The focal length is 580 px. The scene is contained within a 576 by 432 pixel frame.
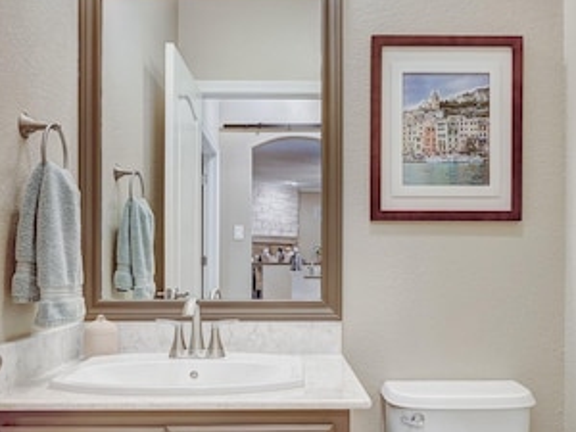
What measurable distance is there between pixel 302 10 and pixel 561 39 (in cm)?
83

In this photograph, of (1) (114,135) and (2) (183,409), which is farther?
(1) (114,135)

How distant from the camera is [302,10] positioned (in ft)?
6.18

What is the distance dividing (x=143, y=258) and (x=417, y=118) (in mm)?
984

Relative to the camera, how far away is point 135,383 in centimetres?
152

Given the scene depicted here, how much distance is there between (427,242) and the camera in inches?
72.1

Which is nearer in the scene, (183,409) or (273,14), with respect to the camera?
(183,409)

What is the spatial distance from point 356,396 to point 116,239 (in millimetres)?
991

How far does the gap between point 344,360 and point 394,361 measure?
170mm

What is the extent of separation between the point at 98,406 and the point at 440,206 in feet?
3.86

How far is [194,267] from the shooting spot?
184 cm

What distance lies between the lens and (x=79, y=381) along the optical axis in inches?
51.8

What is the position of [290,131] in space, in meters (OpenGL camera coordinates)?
(0.01, 0.26, -1.86)

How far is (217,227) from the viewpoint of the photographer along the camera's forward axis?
6.10ft

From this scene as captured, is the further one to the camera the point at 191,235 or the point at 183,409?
the point at 191,235

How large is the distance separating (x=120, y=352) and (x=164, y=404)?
64 centimetres

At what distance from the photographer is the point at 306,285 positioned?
5.99ft

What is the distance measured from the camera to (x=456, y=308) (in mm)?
1811

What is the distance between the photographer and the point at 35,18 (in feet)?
5.08

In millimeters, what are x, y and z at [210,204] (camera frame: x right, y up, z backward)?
(-252, 32, -1877)

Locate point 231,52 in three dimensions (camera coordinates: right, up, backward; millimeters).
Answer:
(-180, 512, -1888)
